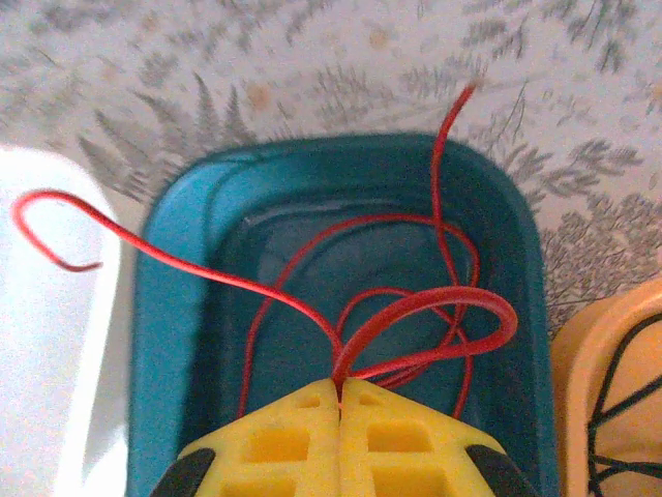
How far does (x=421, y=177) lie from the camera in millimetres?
184

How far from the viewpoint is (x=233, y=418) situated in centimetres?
22.1

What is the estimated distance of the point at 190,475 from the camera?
2.25 inches

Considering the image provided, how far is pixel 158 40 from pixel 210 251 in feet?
0.495

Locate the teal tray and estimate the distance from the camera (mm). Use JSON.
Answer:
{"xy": [171, 311], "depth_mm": 189}

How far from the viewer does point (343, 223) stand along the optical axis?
0.709 ft

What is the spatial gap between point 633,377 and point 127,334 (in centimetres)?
24.0

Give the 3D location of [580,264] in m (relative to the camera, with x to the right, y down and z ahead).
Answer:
(0.124, 0.008, 0.201)

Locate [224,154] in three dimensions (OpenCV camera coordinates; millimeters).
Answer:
(-46, -39, 170)

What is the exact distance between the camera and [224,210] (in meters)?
0.206

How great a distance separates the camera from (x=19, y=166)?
210 millimetres

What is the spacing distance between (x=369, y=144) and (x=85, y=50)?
0.759 ft

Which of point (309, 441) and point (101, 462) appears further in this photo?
point (101, 462)

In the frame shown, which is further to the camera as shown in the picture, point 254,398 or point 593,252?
point 254,398

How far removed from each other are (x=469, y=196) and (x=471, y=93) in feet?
0.257

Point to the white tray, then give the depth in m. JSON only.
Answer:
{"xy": [52, 361], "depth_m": 0.248}

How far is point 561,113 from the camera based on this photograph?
21.0 cm

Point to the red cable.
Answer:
[432, 299]

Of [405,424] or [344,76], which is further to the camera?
[344,76]

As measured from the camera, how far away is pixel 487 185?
0.155 m
